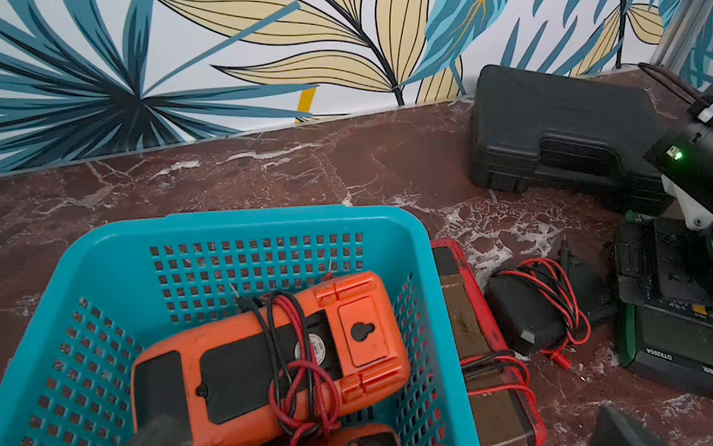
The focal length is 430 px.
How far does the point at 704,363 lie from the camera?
349mm

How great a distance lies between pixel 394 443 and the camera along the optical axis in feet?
0.969

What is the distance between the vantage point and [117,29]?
1.565ft

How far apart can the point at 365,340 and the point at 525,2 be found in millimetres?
549

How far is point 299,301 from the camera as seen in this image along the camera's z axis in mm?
306

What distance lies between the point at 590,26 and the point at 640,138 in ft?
0.954

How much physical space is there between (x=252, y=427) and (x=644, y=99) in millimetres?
584

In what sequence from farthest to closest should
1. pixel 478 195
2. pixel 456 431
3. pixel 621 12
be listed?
1. pixel 621 12
2. pixel 478 195
3. pixel 456 431

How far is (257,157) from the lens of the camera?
548mm

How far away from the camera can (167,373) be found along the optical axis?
0.281 metres

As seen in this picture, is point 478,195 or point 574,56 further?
point 574,56

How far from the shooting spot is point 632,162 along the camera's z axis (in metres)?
0.453

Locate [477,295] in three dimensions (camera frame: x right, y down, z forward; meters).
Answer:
(0.110, 0.060, 0.381)

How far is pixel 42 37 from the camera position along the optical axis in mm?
463

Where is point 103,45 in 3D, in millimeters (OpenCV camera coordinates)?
(-280, -187, 486)

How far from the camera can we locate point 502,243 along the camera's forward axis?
463 millimetres

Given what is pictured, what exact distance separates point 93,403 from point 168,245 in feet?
0.356

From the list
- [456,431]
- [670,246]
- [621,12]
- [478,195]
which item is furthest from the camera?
[621,12]

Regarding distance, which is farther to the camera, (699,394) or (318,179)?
(318,179)

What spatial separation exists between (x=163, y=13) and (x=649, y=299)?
0.558 metres

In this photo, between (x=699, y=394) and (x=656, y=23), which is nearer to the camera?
(x=699, y=394)

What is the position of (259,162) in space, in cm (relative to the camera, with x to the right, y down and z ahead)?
(-12.0, -7.3, 54.1)

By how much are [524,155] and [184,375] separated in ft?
1.258
